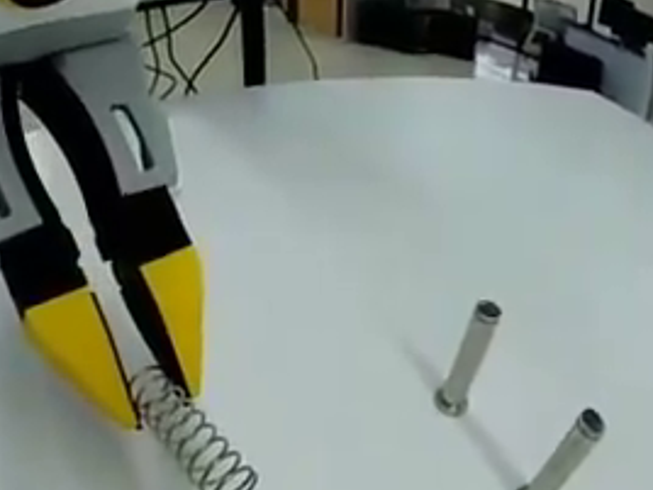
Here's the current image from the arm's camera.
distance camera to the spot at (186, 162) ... 43.0cm
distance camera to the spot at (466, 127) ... 58.8cm
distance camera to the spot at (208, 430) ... 13.9cm
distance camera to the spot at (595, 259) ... 37.9cm
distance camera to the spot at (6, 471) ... 17.0cm
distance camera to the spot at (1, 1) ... 10.9cm
